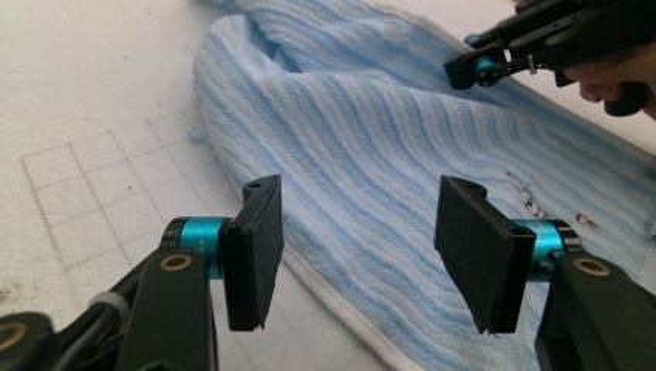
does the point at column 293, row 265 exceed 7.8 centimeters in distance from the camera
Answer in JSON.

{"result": true}

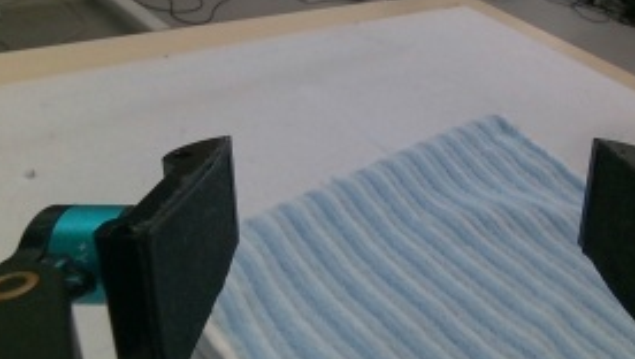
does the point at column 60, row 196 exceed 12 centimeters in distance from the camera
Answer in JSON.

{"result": true}

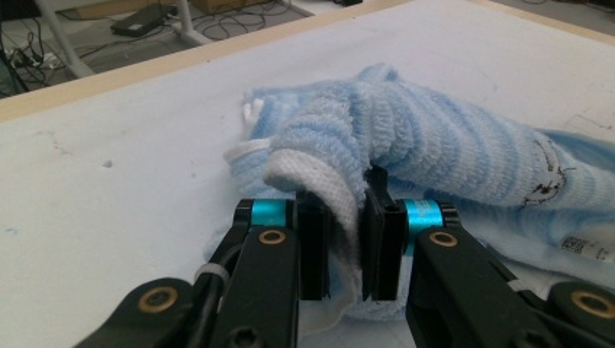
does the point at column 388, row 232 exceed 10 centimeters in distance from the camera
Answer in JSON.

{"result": false}

